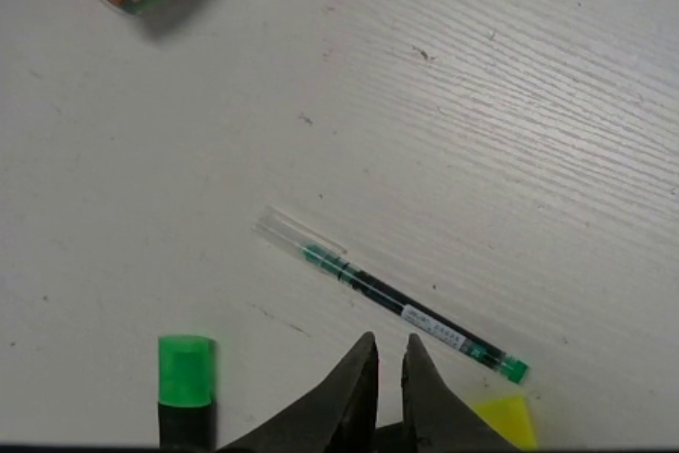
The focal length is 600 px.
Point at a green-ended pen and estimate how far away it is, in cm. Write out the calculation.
Pixel: (278, 227)
Edges: (260, 217), (524, 374)
Size in the image = sqrt((524 - 260)^2 + (374 - 217)^2) = 307 px
Actual size ≈ 14.3 cm
Distance from the camera = focal length * actual size / size in the image = 600 * 14.3 / 307 = 27.9 cm
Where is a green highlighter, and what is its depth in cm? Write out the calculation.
Pixel: (187, 356)
Edges: (158, 392), (213, 392)
Size in the image = 213 - 158 = 55 px
Actual size ≈ 2.6 cm
Distance from the camera = focal length * actual size / size in the image = 600 * 2.6 / 55 = 28.4 cm
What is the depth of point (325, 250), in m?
0.277
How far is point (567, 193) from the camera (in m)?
0.249
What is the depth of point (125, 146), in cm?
30.4
